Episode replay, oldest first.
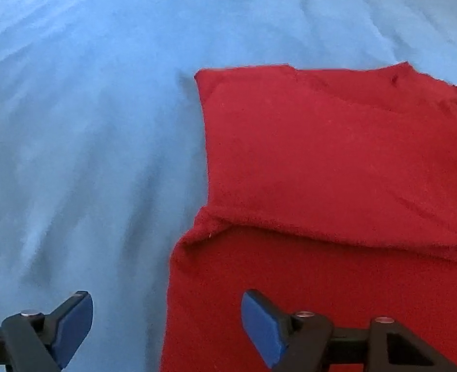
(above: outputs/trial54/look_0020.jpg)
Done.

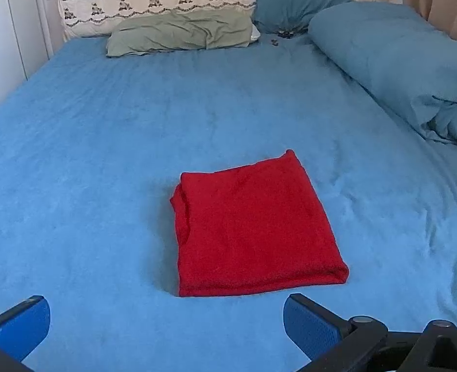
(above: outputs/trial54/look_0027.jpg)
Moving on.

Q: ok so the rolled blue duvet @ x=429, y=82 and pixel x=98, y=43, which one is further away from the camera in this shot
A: pixel x=98, y=43
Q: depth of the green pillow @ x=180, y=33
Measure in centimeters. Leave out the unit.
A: 141.7
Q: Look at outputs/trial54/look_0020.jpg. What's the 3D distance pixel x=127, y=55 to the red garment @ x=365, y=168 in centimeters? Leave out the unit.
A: 21.3
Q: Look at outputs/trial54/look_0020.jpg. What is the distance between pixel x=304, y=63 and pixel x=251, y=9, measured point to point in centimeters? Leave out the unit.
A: 11.7
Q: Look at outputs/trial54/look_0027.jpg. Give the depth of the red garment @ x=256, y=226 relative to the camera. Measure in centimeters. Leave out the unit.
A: 53.7
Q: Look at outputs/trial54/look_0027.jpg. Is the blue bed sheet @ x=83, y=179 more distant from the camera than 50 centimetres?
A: yes
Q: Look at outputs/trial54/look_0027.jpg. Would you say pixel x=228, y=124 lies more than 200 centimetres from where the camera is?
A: no
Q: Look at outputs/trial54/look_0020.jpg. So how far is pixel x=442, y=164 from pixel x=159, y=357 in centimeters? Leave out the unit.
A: 24.4
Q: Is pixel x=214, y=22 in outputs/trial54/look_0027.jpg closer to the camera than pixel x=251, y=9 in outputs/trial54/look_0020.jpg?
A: no
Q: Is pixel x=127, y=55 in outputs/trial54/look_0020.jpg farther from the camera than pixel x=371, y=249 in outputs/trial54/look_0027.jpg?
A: no
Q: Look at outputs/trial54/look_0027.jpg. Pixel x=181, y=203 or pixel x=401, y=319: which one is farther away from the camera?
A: pixel x=181, y=203
